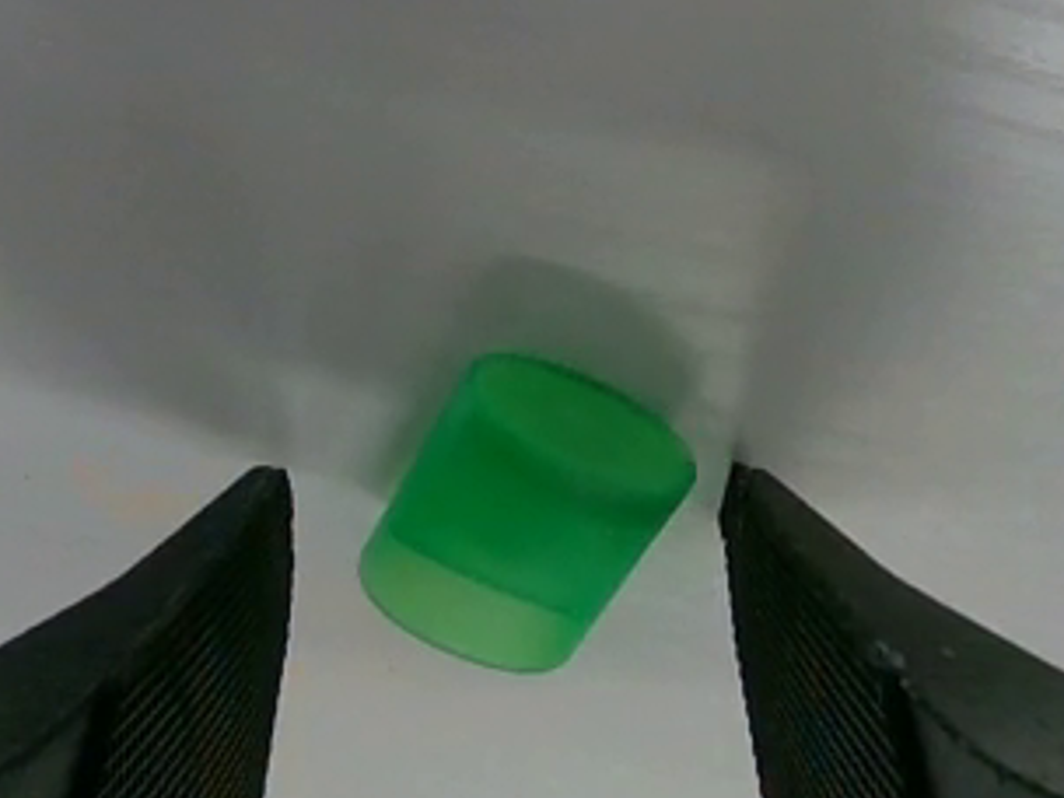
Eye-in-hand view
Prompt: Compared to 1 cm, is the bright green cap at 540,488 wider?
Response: yes

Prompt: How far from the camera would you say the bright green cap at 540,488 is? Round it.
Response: 14 cm.

